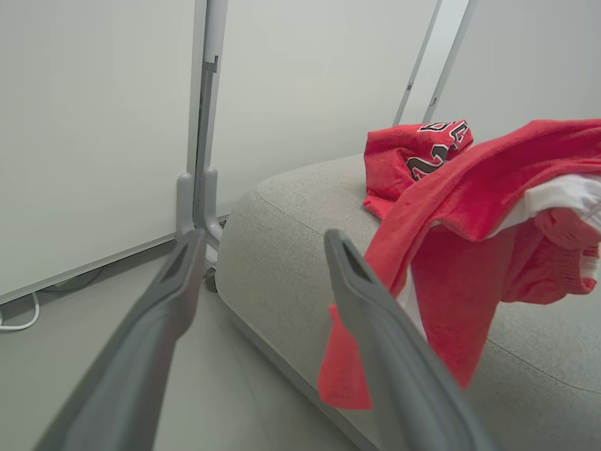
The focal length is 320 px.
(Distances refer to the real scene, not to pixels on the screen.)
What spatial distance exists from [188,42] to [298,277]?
0.50 m

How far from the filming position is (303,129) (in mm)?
1003

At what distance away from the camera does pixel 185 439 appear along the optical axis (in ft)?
1.59

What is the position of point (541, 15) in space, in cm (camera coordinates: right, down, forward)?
(79.8, -69.6, 104.0)

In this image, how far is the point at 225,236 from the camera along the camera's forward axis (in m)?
0.56

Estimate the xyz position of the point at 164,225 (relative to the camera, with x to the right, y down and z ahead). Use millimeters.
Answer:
(-331, -1, 754)

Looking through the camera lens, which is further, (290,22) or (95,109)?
(290,22)

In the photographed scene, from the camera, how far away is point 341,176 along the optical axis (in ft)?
1.90

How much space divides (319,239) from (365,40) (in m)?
0.86

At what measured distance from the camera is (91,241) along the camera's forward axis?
0.62m

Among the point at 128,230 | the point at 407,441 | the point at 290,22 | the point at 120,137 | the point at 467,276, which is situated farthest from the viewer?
the point at 290,22

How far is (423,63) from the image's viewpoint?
1.33 m

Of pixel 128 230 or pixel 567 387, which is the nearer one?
pixel 567 387

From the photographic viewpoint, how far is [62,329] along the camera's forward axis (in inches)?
22.87

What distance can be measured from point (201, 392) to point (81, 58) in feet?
1.95

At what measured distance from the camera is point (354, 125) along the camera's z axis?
1229mm

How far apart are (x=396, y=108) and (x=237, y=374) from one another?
1267 millimetres

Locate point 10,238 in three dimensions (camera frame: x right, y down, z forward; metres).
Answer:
(-0.493, 0.022, 0.491)

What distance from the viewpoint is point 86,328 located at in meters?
0.60

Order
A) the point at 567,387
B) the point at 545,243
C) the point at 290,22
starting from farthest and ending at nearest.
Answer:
the point at 290,22 > the point at 567,387 > the point at 545,243

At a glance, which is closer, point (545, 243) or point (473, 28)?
point (545, 243)

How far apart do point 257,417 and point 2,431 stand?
389 millimetres

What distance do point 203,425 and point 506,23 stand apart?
4.886 ft
